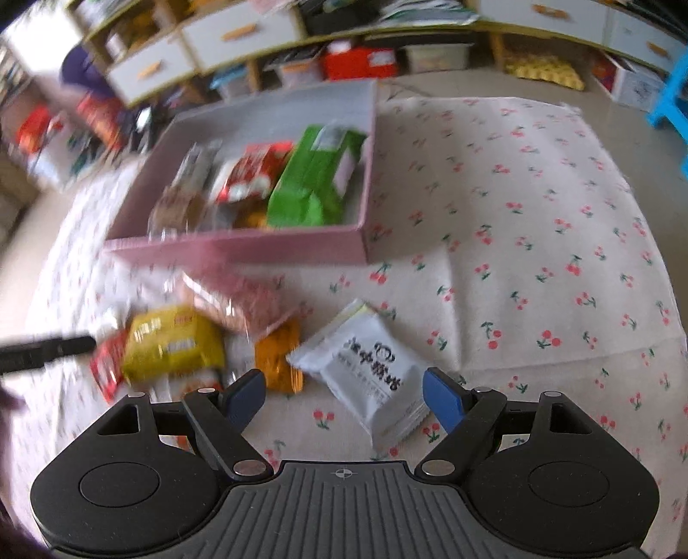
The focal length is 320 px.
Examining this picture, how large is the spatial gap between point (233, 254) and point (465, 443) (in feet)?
0.683

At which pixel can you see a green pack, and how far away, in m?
(318, 171), 0.216 m

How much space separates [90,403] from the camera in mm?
222

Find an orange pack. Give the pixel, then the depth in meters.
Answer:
[280,357], 0.198 meters

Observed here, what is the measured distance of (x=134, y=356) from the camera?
192 millimetres

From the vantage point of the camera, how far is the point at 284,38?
28.66 inches

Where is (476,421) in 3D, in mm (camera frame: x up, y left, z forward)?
(-32, -34, 73)

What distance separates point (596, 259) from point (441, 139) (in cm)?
17.3

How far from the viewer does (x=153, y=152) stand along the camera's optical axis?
0.283 m

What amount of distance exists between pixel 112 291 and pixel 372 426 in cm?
28.8

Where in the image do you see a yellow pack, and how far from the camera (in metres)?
(171, 344), 0.194 metres

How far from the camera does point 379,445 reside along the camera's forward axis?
0.168 meters

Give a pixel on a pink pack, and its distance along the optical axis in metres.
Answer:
(241, 301), 0.192 metres

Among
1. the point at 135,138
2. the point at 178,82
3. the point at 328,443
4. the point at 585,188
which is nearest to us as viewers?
the point at 328,443

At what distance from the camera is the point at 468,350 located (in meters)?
0.186

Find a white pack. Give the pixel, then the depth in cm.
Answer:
(369, 366), 18.1 cm

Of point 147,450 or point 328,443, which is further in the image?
point 328,443

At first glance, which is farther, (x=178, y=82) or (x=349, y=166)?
(x=178, y=82)

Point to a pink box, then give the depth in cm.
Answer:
(241,252), 22.5 cm

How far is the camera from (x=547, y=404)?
0.243 ft

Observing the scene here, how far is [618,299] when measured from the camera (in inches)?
6.61

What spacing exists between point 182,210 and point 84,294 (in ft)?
0.642

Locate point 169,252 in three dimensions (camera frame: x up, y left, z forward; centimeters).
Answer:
(3.6, 14.4, 23.3)
